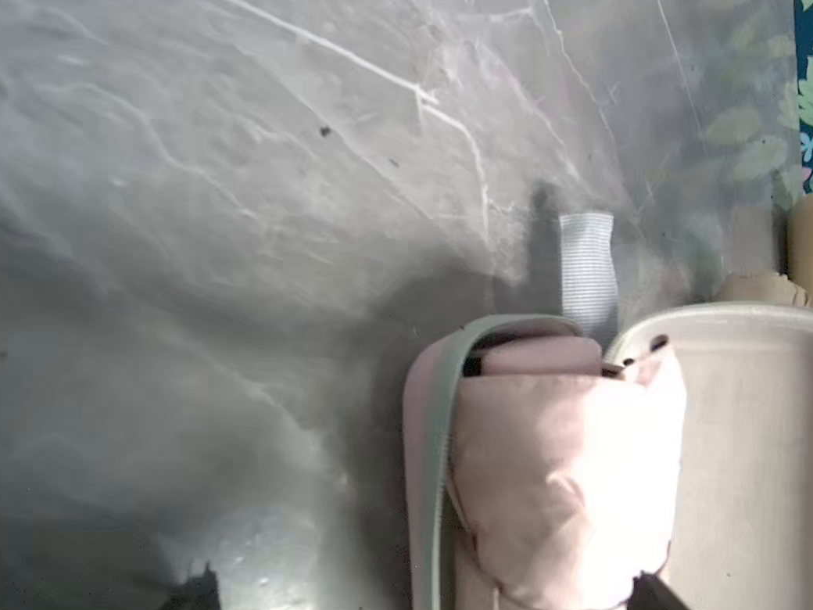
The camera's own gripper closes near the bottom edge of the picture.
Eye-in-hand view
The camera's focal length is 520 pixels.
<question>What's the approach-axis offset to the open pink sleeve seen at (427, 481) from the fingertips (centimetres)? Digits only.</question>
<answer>2.5</answer>
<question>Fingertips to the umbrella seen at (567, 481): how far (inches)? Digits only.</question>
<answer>1.5</answer>
